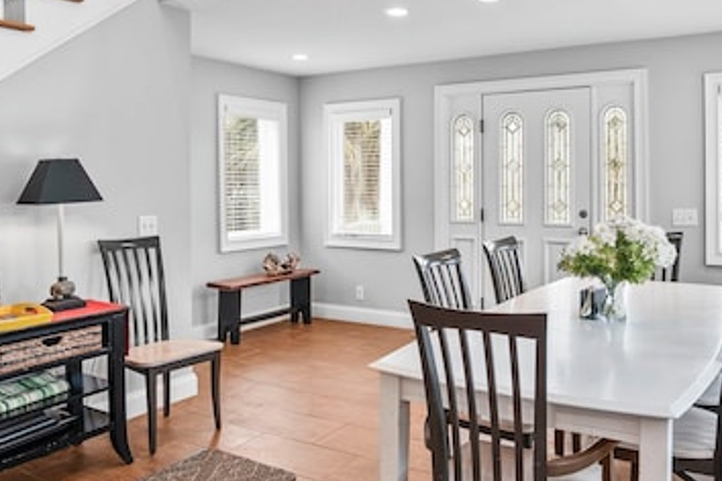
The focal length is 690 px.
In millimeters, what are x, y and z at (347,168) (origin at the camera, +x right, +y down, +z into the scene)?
(-114, -706, 6638)

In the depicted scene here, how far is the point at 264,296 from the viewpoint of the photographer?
6429mm

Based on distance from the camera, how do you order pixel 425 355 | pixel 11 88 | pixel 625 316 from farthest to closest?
pixel 11 88, pixel 625 316, pixel 425 355

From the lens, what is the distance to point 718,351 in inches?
88.4

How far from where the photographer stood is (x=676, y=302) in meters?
3.06

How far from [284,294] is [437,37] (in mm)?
2911

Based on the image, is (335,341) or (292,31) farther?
(335,341)

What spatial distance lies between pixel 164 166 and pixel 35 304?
3.87 feet

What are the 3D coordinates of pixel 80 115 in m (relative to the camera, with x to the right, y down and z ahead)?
(-1.50, -0.69, 3.83)

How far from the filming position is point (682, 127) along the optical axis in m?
4.77

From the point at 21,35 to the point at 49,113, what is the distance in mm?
408

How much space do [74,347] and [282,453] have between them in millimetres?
1091

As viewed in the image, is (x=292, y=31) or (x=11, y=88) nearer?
(x=11, y=88)

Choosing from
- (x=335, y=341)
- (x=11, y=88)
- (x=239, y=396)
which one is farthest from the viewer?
(x=335, y=341)

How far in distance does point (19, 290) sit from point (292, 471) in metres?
1.65

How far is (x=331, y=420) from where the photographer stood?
156 inches

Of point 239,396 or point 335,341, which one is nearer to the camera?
point 239,396

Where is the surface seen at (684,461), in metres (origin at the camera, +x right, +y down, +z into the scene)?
(1.03, 0.70, 2.17)

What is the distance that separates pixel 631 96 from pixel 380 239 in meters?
2.57

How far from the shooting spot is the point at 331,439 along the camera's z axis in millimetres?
3685

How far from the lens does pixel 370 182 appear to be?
6485mm

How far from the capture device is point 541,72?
537 centimetres

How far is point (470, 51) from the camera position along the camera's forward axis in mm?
5428
